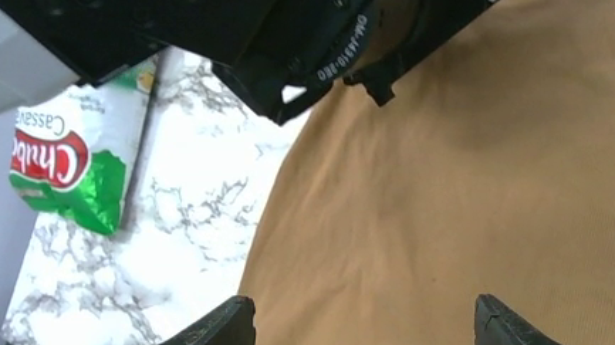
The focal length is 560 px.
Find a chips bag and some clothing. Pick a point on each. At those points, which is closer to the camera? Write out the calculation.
Chips bag: pixel (75, 148), depth ≈ 52.6 cm
Clothing: pixel (610, 161), depth ≈ 28.4 cm
Compare the depths: 28.4 < 52.6
Closer to the camera: clothing
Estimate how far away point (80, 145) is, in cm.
52.6
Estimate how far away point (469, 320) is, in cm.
30.8
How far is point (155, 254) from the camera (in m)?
0.52
